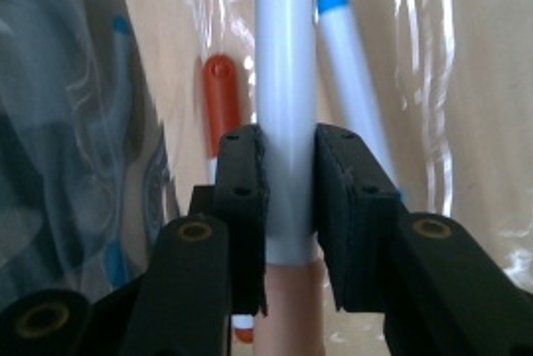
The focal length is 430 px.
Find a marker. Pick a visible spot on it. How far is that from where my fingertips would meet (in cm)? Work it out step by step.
Where the fingertips would meet: pixel (283, 155), depth: about 11.2 cm
Marker: pixel (289, 331), depth: about 10.8 cm
Forward = object depth - fingertip depth = 10.8 - 11.2 = -0.4 cm
Right of the fingertips: about 0.1 cm
Down from the fingertips: about 4.4 cm
Distance = sqrt(forward^2 + right^2 + down^2) = sqrt((-0.4)^2 + 0.1^2 + 4.4^2) = 4.4 cm
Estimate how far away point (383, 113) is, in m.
0.191
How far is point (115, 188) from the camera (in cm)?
25.3
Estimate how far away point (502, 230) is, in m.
0.182
